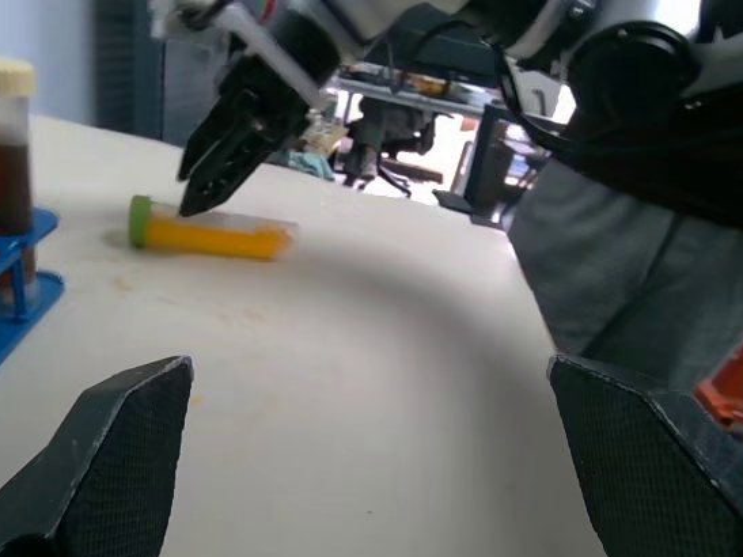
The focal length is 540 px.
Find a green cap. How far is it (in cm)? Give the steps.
Position in the image: (140, 204)
Opposite edges: (140, 196), (140, 247)
Span in the image = 247 - 196 = 51 px
Real span ≈ 3.4 cm
Distance from the camera = focal length · real span / span in the image = 540 · 3.4 / 51 = 36.0 cm
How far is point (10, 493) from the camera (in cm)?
6.1
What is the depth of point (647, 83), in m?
0.30
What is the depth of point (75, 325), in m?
0.27
